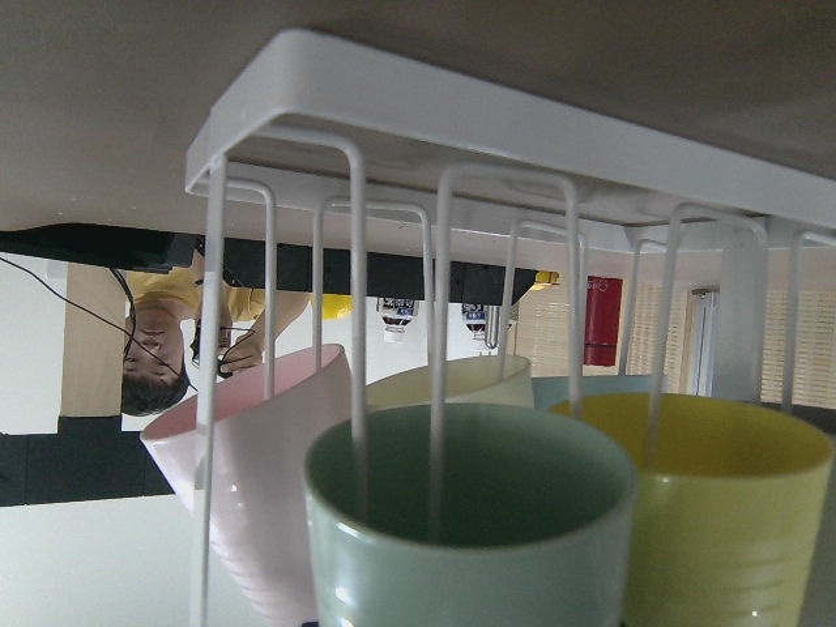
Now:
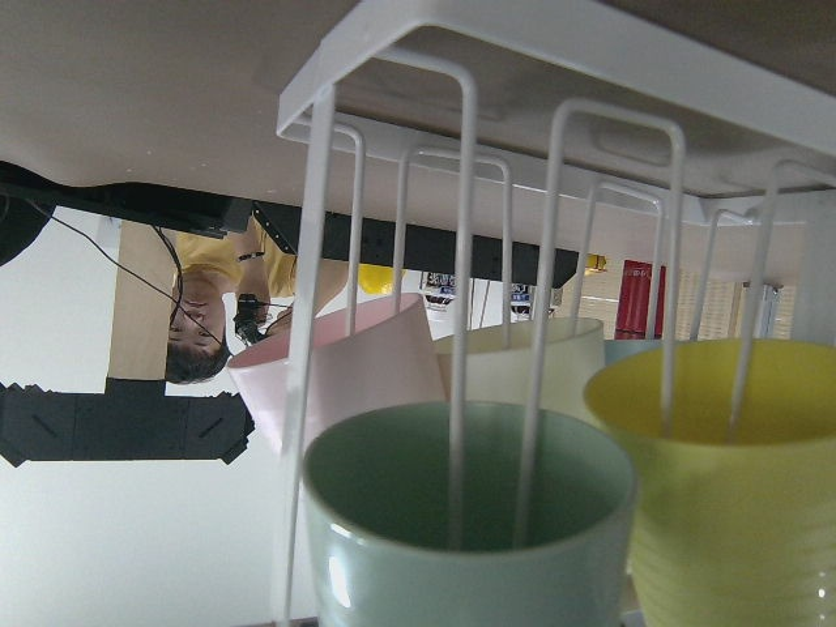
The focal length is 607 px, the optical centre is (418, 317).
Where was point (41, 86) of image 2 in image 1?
out of view
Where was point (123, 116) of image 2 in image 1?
[36, 171]
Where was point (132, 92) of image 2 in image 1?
[37, 151]
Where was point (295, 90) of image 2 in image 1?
[197, 152]
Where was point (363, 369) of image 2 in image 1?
[280, 433]
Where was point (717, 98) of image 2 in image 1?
[601, 162]
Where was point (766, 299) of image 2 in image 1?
[713, 305]
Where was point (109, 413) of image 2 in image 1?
[62, 453]
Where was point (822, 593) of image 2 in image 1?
out of view
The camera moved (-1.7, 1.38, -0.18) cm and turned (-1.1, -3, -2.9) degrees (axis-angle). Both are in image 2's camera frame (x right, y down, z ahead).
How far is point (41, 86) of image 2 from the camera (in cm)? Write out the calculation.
Match in image 1: out of view, so can't triangulate
Depth ≈ 24.2 cm
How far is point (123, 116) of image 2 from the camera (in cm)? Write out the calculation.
Match in image 1: (36, 171)
Lens distortion: small
Without the rotation = (36, 171) rotated by (1.1, 3, 2.9) degrees = (85, 145)
Disparity in x = 85 − 123 = -38 px
Pixels from centre = 85 − 418 = -333 px
Depth = (focal length × move right − pixels from centre × move ahead) ÷ disparity = (607 × (-1.7) − (-333) × (-0.18)) ÷ (-38) = (-1031.9 − 59.94) ÷ (-38) = -1091.84 ÷ (-38) = 28.7 cm
